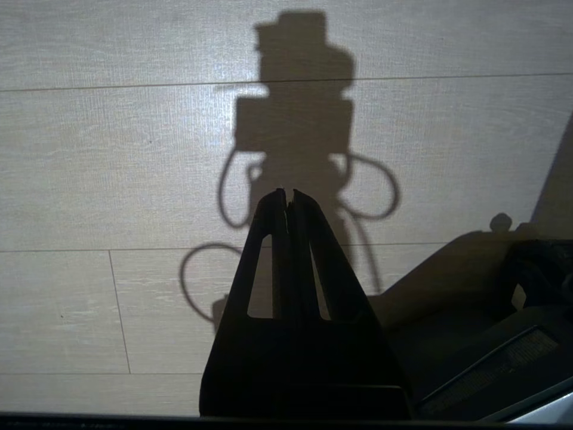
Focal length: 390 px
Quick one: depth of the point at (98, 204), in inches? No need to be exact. 18 in
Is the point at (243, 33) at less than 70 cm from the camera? yep
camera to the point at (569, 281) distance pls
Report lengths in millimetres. 392 mm
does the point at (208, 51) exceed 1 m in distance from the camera nope
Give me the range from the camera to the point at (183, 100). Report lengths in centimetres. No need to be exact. 42 cm
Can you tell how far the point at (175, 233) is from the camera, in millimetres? 475 mm
